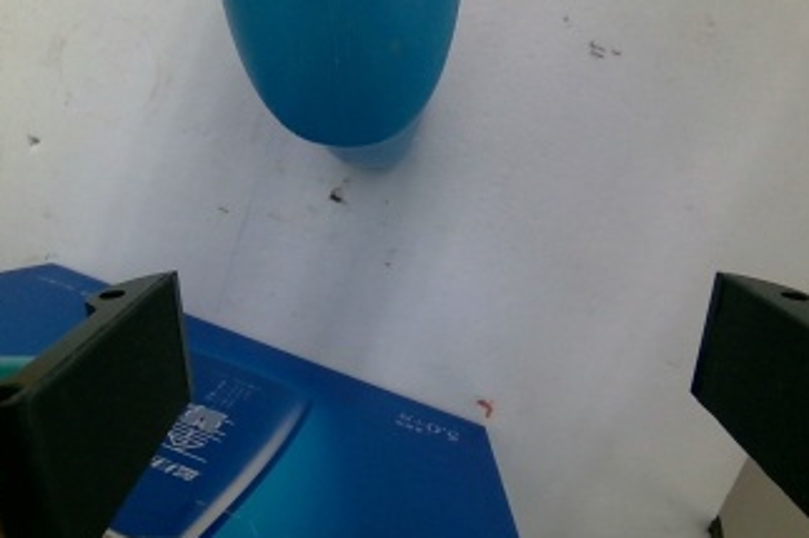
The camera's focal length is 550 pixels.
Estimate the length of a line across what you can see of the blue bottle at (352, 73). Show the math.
Physical span ≈ 4.1 cm
Edges: (249, 73), (439, 73)
Span in the image = 439 - 249 = 190 px
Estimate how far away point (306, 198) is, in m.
0.274
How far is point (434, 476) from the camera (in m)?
0.219
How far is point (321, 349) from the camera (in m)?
0.287
